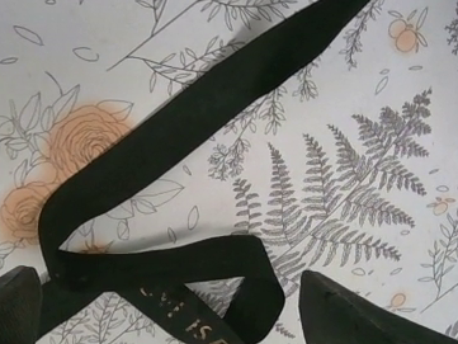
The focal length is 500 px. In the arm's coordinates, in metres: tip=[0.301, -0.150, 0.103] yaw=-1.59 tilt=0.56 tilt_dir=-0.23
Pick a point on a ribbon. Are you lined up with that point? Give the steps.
Ribbon: pixel (182, 140)
Spot straight below the gripper: (144, 194)
Offset right in the picture ≈ 0.018 m
Offset up in the picture ≈ 0.025 m
Picture right, in the arm's axes = (cos(yaw), sin(yaw)) = (cos(-1.59), sin(-1.59)) = (-0.019, -1.000)
Picture up, in the arm's axes = (-sin(yaw), cos(yaw)) = (1.000, -0.019)
Move = offset right * picture right + offset up * picture up = 0.018 * (-0.019, -1.000) + 0.025 * (1.000, -0.019) = (0.025, -0.018) m
New position = tip + move = (0.301, -0.150) + (0.025, -0.018) = (0.326, -0.168) m
Length of the move = sqrt(0.025^2 + (-0.018)^2) = 0.031 m
Lined up (within 0.02 m)? 0.031 >= 0.02, so no
